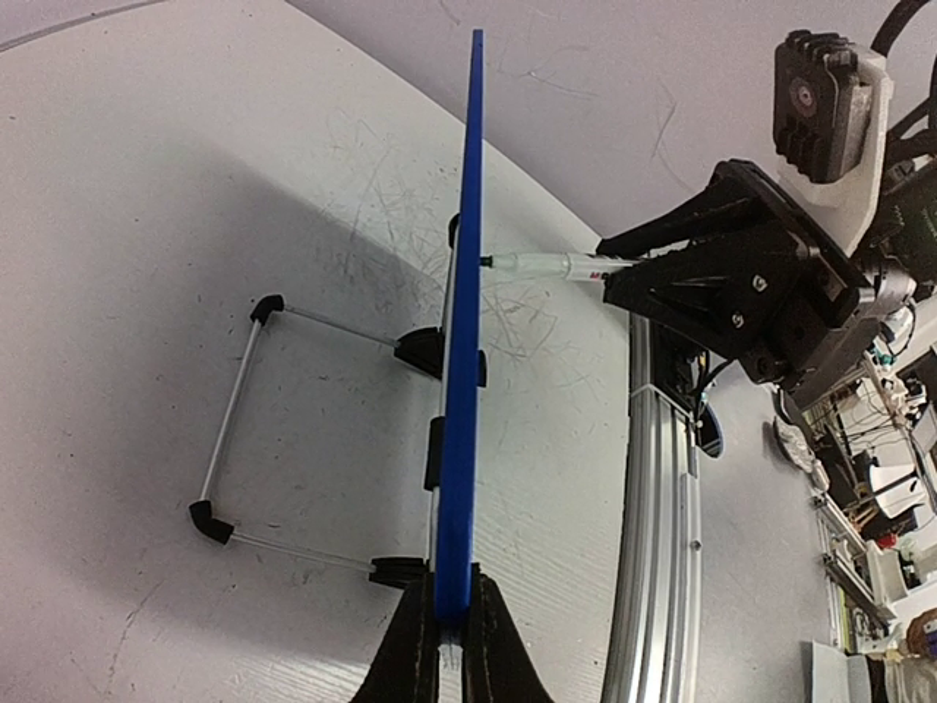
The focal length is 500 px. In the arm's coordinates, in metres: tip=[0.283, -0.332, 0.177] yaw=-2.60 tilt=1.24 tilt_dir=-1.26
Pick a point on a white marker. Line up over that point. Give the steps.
White marker: pixel (574, 267)
Going straight down, the gripper lands at: (264, 643)
Offset right in the picture ≈ 0.043 m
Offset up in the picture ≈ 0.116 m
Picture right, in the arm's axes = (cos(yaw), sin(yaw)) = (cos(-2.60), sin(-2.60)) = (-0.857, -0.516)
Picture up, in the arm's axes = (-sin(yaw), cos(yaw)) = (0.516, -0.857)
Move = offset right × picture right + offset up × picture up = 0.043 × (-0.857, -0.516) + 0.116 × (0.516, -0.857) = (0.023, -0.122) m
New position = tip + move = (0.283, -0.332) + (0.023, -0.122) = (0.306, -0.454) m
Distance to move = √(0.023² + (-0.122)²) = 0.124 m
Lined up before moving (within 0.02 m)? 0.124 ≥ 0.02, so no
